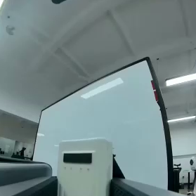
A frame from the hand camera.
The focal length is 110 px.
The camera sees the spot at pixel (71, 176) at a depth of 2.9 inches.
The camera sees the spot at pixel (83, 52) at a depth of 122.4 inches.
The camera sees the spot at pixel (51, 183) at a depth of 2.6 inches.
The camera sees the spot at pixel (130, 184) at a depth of 2.5 inches.
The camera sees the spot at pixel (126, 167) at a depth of 15.9 inches.
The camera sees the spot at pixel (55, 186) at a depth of 2.8 inches.
